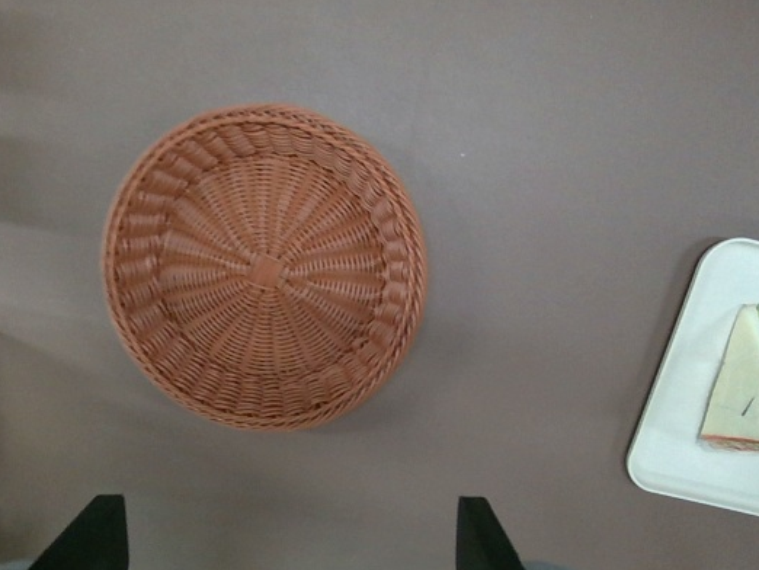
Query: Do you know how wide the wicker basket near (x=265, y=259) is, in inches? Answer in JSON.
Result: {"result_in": 11.3}
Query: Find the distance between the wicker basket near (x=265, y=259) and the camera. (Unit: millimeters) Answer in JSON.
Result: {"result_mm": 539}
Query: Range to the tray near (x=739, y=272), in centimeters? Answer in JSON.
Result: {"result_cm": 53.2}
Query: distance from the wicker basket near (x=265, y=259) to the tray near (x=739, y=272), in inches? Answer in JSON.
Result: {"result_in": 17.7}
